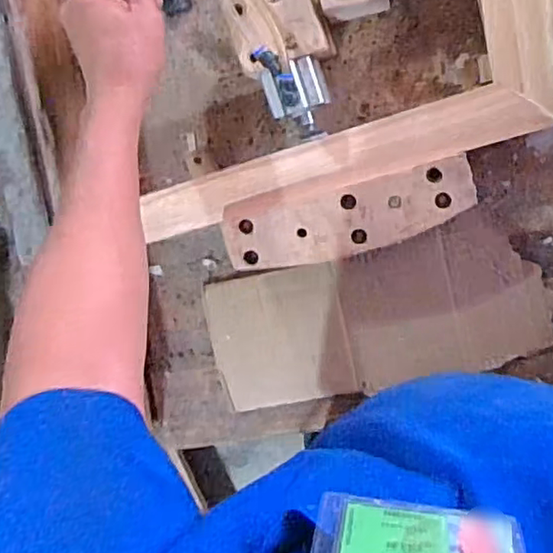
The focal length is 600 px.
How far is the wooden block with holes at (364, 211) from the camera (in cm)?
58.9
